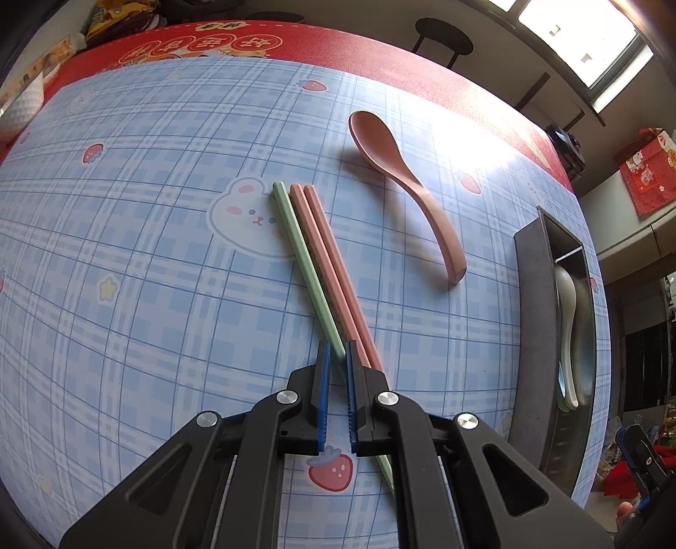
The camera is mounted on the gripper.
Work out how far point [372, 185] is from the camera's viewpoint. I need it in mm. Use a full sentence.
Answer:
The camera is separated from point [372, 185] by 177mm.
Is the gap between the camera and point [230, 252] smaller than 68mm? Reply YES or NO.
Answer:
NO
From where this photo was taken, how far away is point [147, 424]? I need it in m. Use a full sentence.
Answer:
Point [147, 424] has a depth from the camera of 0.096m.
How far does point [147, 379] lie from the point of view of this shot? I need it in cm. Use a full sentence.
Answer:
From the viewpoint of this photo, point [147, 379] is 10.5cm away.
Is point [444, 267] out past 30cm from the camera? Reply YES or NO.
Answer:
NO
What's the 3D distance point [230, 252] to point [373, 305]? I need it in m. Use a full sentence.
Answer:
In the real scene, point [230, 252] and point [373, 305] are separated by 0.087m, point to point.
